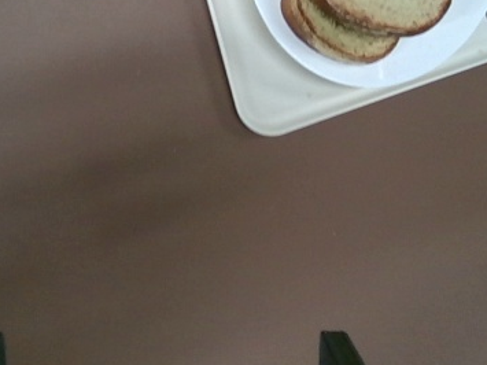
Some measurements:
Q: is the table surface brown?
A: yes, it's brown
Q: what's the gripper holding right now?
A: nothing
Q: How far does the TCP still need to travel forward to reach the level of the cream tray located at <275, 102>?
A: The cream tray located at <275, 102>: 29.1 cm.
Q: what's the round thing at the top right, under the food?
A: a white plate
Q: To aim at the cream tray located at <275, 102>, where should the TCP go, across and up or down?
A: Adjust 7.5 cm right and 7.1 cm up.
